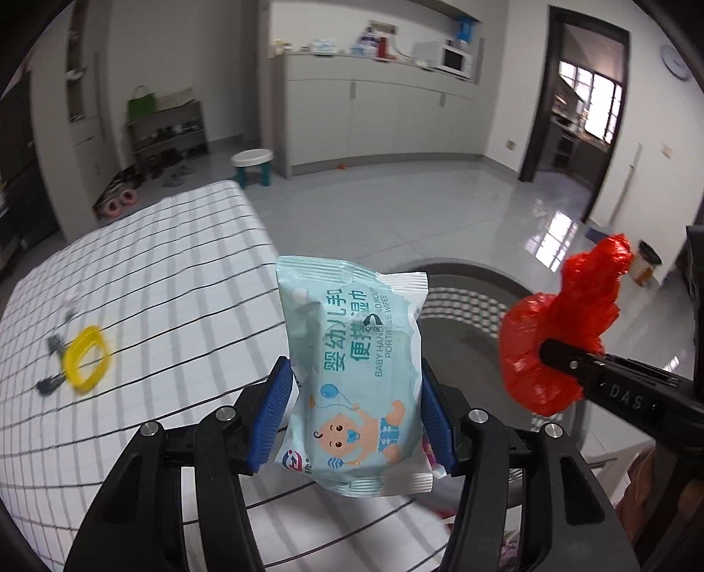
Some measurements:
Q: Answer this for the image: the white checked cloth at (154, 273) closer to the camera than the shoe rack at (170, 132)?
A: yes
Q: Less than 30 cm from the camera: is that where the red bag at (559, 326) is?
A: yes
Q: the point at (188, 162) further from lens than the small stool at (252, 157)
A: yes
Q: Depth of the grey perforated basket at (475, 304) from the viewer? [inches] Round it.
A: 13
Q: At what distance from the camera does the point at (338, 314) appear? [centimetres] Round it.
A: 10
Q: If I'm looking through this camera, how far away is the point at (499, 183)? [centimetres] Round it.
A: 191
